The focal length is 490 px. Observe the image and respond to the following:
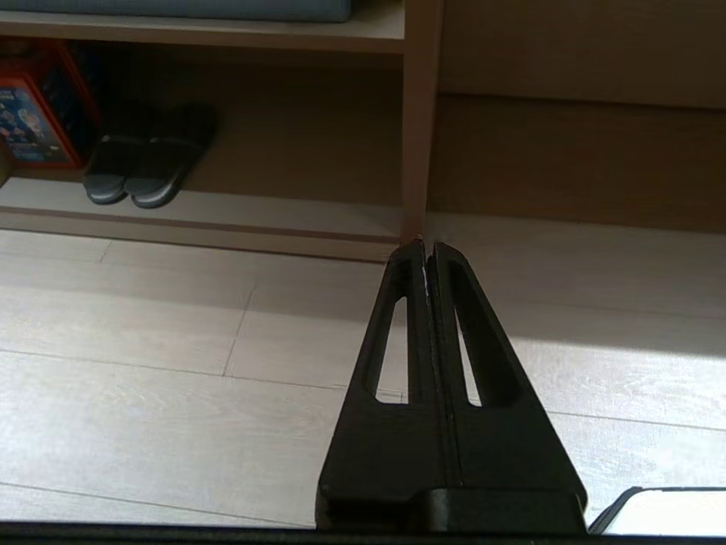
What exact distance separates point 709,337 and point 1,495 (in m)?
1.102

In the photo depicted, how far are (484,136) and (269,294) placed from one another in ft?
1.940

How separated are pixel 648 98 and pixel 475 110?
397 mm

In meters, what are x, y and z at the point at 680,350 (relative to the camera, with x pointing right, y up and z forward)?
(0.514, -0.125, 0.768)

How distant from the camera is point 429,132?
0.664 meters

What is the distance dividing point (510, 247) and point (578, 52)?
49.7 centimetres

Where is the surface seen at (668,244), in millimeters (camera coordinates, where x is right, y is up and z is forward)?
(571, 53, 890)

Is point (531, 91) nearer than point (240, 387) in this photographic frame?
No

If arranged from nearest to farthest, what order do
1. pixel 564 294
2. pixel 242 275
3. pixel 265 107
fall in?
pixel 564 294 → pixel 242 275 → pixel 265 107

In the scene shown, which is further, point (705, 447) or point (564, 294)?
point (564, 294)

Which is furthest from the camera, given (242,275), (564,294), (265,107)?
(265,107)

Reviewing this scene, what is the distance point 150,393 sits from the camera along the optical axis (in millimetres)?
783

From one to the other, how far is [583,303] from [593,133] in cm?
45.8

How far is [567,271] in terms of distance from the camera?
0.871 metres

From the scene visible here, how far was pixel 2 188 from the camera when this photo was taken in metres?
0.968

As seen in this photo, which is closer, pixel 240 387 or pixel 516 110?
pixel 240 387

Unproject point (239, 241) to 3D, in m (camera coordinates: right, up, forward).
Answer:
(-0.225, 0.058, 0.915)

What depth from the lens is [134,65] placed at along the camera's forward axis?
1173 mm

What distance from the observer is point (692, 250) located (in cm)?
87.7

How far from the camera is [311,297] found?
2.863 feet

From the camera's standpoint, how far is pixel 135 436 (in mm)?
746

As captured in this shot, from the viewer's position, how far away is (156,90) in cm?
112.7

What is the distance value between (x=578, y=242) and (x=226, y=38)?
68.3cm
